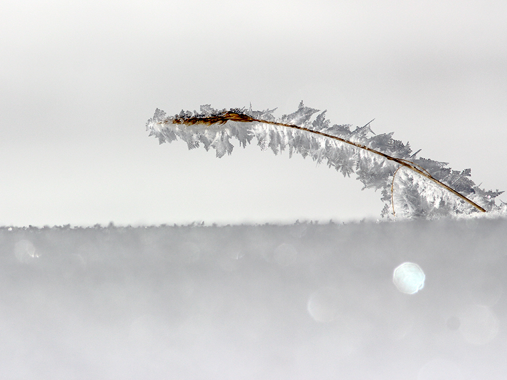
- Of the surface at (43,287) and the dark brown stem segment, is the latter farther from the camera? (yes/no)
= yes
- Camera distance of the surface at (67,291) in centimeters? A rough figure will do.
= 9
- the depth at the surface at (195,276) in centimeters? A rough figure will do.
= 9
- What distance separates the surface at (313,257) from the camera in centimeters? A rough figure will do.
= 9
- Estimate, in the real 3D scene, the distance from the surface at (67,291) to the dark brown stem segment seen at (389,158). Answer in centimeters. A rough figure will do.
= 9
